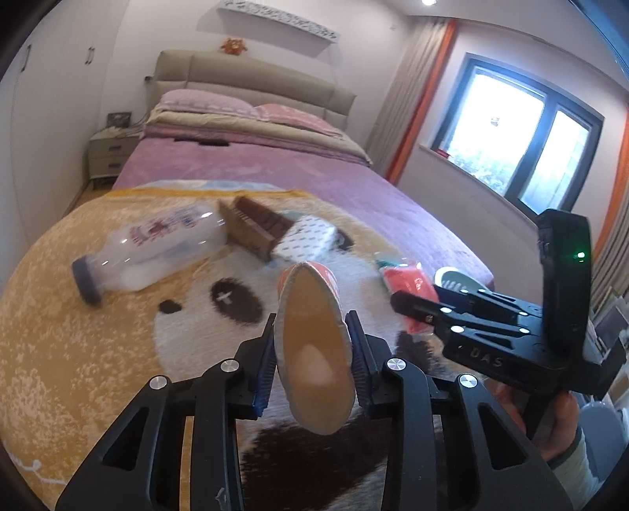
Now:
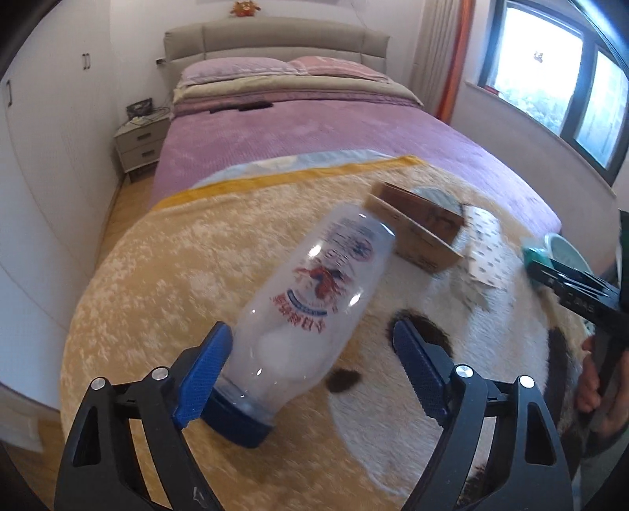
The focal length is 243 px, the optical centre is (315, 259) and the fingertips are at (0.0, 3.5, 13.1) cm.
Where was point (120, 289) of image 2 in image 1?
[67, 232]
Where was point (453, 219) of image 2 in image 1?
[284, 222]
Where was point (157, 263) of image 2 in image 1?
[93, 223]
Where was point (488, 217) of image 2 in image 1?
[321, 223]
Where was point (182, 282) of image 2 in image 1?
[103, 234]
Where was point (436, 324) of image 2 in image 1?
[255, 294]
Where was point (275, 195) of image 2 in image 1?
[179, 201]
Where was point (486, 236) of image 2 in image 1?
[307, 231]
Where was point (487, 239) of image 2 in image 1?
[307, 233]
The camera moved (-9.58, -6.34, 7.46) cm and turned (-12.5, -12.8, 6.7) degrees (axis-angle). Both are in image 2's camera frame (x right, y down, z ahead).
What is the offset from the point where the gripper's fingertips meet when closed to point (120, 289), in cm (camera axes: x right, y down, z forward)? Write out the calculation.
In image 1: (67, 232)
Lens distortion: large, but it mostly cancels out here
Without the rotation = (67, 232) rotated by (12.5, 12.8, -6.7) degrees = (149, 209)
Shift in y = 209 - 289 = -80 px
Pixels from centre = 209 - 259 = -50 px
Depth = (focal length * move down - pixels from centre * move ahead) / shift = (243 * (-6.34) - (-50) * 7.46) / (-80) = (-1540.62 - (-373)) / (-80) = -1167.62 / (-80) = 14.6 cm
Right of the camera: about -15.5 cm
Down from the camera: about 2.3 cm
From the fingertips = (right, down, depth) - fingertips = (-15.5, 2.3, 14.6) - (0.0, 3.5, 13.1) = (-15.5, -1.2, 1.5) cm
If I closed now, would that point be between the fingertips? no
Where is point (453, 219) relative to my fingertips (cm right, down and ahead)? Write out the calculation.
In image 1: (284, 222)
Lens distortion: too large to triangulate
Estimated depth: about 17.8 cm
Right of the camera: about 11.6 cm
Down from the camera: about -3.4 cm
From the fingertips = (right, down, depth) - fingertips = (11.6, -3.4, 17.8) - (0.0, 3.5, 13.1) = (11.6, -6.9, 4.7) cm
If I closed now, would that point be between the fingertips? no
